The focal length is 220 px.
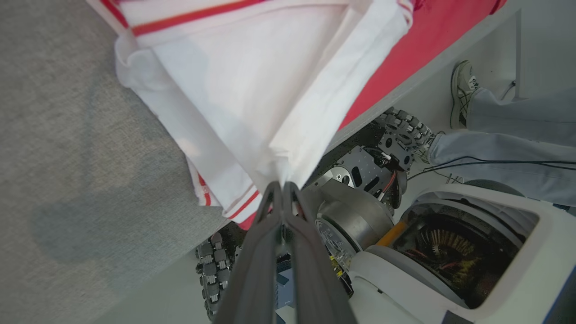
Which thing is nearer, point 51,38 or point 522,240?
point 51,38

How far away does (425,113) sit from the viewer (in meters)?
0.748

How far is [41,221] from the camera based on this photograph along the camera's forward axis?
0.112m

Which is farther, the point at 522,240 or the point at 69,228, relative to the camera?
the point at 522,240

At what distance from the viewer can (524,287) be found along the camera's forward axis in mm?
180

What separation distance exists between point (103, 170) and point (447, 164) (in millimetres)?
831

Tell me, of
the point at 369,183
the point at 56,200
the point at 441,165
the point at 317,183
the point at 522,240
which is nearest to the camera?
the point at 56,200

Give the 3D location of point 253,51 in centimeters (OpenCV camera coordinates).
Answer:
(-2.0, -7.1, 12.7)

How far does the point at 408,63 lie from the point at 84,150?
10.51 inches

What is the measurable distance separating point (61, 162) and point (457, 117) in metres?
1.101

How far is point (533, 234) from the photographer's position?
0.669ft

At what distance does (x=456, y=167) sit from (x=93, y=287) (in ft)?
2.789

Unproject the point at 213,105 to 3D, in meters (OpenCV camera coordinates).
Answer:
(-0.042, -0.038, 0.124)

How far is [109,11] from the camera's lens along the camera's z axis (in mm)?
95

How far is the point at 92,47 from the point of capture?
10.0 centimetres

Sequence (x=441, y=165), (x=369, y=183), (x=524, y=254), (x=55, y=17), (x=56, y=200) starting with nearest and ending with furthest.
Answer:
(x=55, y=17) → (x=56, y=200) → (x=524, y=254) → (x=369, y=183) → (x=441, y=165)

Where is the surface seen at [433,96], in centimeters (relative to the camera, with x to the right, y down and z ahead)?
(50.8, -26.4, 75.0)

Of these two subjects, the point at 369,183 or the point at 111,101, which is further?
the point at 369,183

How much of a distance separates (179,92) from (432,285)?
276mm

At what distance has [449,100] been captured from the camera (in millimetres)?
820

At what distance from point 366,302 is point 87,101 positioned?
315 millimetres

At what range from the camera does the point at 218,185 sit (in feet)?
0.508

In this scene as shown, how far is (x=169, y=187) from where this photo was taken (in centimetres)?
14.6
